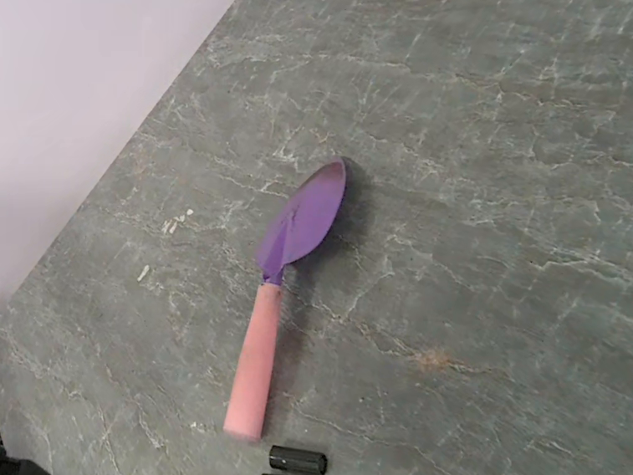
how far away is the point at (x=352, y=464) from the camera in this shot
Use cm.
approx. 34.8 centimeters

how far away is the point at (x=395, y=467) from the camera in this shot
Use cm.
approx. 33.8 centimeters

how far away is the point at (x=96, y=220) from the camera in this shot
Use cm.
approx. 57.9 centimeters

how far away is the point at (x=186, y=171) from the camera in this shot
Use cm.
approx. 54.3 centimeters

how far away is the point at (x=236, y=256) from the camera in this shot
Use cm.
approx. 46.4 centimeters

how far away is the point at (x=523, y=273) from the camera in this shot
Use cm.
approx. 36.4 centimeters

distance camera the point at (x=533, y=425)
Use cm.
approx. 32.3 centimeters

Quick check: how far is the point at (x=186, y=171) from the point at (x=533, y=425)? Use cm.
approx. 35.0 centimeters

